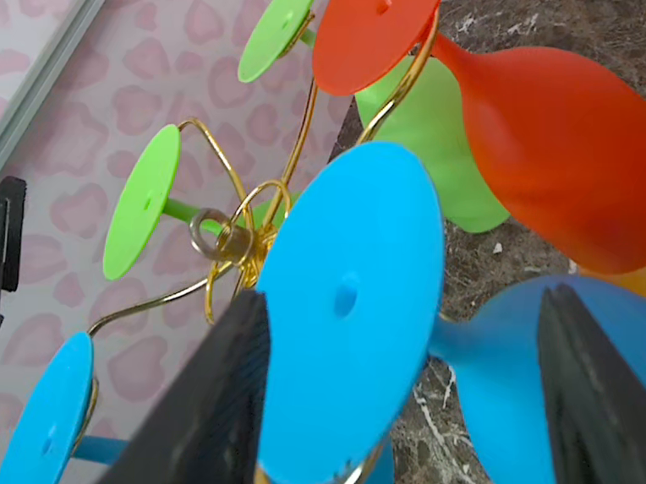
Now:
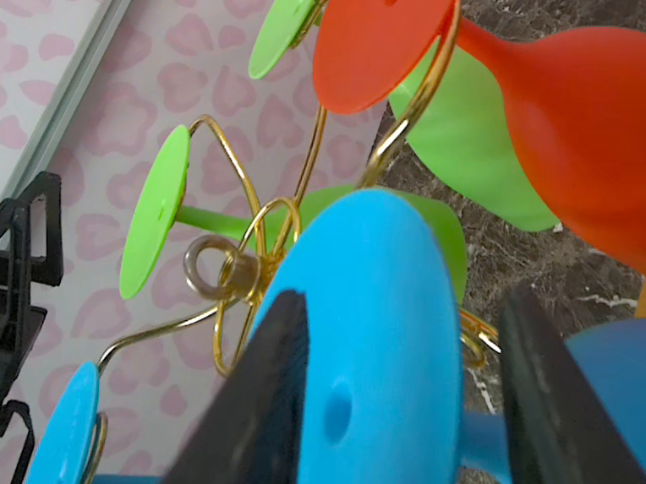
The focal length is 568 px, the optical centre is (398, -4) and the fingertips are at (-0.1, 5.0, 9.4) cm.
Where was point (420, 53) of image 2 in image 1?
[403, 54]
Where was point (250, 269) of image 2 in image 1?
[244, 238]
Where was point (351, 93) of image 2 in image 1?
[347, 80]
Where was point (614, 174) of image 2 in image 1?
[552, 161]
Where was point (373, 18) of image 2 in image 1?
[366, 23]
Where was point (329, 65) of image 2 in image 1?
[327, 61]
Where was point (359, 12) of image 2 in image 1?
[354, 18]
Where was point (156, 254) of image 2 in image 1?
[147, 237]
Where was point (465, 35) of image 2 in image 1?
[438, 44]
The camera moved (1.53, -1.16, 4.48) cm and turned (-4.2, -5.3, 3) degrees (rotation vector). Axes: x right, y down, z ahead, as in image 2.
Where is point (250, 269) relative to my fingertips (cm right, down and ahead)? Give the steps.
In image 1: (244, 238)
Lens distortion: small
With the camera's turn undone = (244, 238) rotated by (4.2, 5.3, -3) degrees = (314, 192)
Shift in y = 192 - 269 = -77 px
Pixels from centre = 192 - (-4) = 196 px
Depth = (focal length * move down - pixels from centre * move ahead) / shift = (568 * (-1.16) - 196 * 4.48) / (-77) = (-658.88 - 878.08) / (-77) = -1536.96 / (-77) = 20.0 cm
Right of the camera ≈ -5.2 cm
Down from the camera ≈ 9.0 cm
From the fingertips = (right, down, depth) - fingertips = (-5.2, 9.0, 20.0) - (-0.1, 5.0, 9.4) = (-5.1, 4.0, 10.6) cm
Between the fingers? no
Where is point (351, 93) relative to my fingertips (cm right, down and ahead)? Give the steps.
In image 1: (347, 80)
Lens distortion: small
With the camera's turn undone = (347, 80) rotated by (4.2, 5.3, -3) degrees = (403, 39)
Shift in y = 39 - 93 = -54 px
Pixels from centre = 39 - (-4) = 43 px
Depth = (focal length * move down - pixels from centre * move ahead) / shift = (568 * (-1.16) - 43 * 4.48) / (-54) = (-658.88 - 192.64) / (-54) = -851.52 / (-54) = 15.8 cm
Right of the camera ≈ -1.3 cm
Down from the camera ≈ 2.5 cm
From the fingertips = (right, down, depth) - fingertips = (-1.3, 2.5, 15.8) - (-0.1, 5.0, 9.4) = (-1.2, -2.5, 6.4) cm
Between the fingers? no
